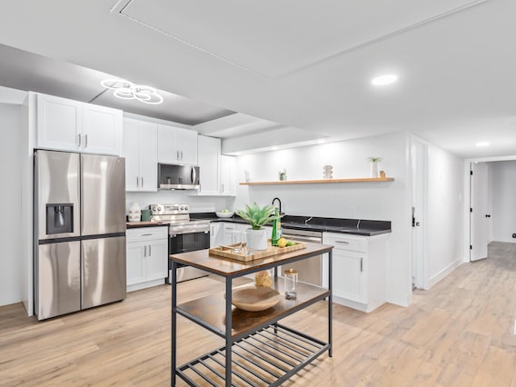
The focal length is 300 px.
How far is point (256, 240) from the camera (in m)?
2.309
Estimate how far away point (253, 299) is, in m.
2.275
